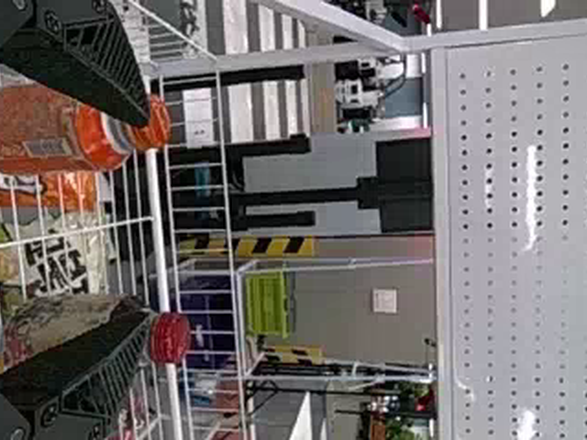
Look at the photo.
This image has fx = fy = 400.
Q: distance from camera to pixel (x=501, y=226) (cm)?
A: about 42.0 centimetres
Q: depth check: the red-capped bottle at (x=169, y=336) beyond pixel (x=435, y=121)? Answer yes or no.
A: no
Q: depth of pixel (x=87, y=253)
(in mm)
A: about 520 millimetres
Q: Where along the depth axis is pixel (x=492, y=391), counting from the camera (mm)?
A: about 442 millimetres
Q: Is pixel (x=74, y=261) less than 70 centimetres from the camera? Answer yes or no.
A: yes
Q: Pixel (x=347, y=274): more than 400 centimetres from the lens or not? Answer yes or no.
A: no
